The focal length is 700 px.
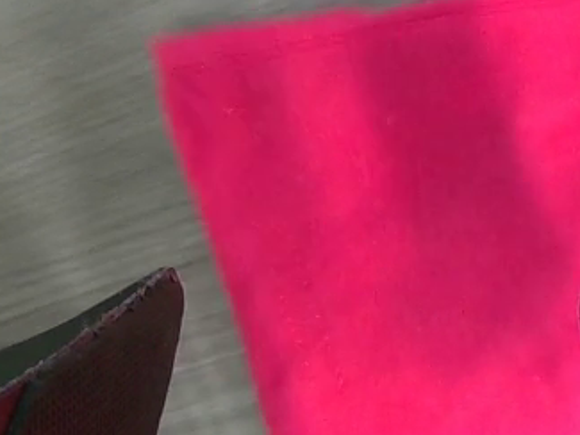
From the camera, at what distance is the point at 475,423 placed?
176 mm

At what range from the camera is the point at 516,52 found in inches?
5.95

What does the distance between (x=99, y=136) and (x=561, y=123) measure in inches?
4.44

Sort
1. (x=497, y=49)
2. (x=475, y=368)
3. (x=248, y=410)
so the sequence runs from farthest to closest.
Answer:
1. (x=248, y=410)
2. (x=475, y=368)
3. (x=497, y=49)

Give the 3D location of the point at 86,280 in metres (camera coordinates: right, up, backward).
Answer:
(-0.053, -0.017, -0.195)

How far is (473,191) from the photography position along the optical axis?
0.162m

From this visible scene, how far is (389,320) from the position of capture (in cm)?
17.5

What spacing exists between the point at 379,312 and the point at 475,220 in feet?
0.112

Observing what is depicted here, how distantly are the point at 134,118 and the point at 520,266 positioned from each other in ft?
0.331

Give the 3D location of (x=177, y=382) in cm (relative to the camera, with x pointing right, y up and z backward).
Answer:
(-3.0, -4.4, -19.6)

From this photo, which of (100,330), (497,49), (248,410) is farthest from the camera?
(248,410)

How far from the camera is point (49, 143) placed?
0.188 meters

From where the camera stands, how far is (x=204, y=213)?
0.595 ft

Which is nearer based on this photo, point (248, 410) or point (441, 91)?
point (441, 91)

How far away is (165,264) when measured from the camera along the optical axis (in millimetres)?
188

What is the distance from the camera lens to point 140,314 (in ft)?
0.423

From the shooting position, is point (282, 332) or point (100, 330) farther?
point (282, 332)

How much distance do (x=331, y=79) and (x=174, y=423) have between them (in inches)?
4.10

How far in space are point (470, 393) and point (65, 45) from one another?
0.132 meters

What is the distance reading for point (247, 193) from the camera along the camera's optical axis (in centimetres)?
17.7

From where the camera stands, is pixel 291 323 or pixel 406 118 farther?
pixel 291 323

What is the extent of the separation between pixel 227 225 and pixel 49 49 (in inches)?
2.40

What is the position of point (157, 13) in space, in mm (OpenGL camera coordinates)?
(-31, 48, -171)
